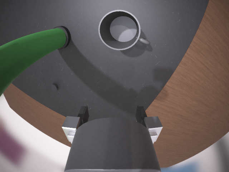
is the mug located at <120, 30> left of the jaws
no
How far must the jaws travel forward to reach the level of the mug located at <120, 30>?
0.21 meters
